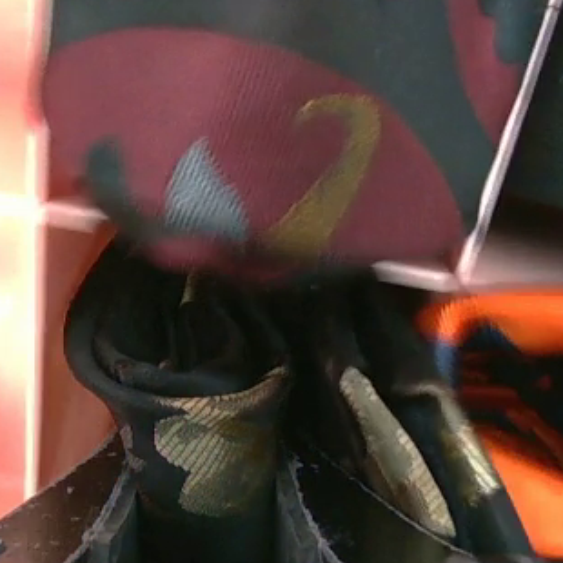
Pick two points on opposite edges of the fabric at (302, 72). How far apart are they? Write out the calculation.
Physical size ≈ 4.9 cm
Edges: (35, 72), (522, 72)
Apparent size = 522 − 35 = 487 px
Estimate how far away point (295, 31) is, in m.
0.059
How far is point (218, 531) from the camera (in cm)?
9.7
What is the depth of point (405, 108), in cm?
6.4
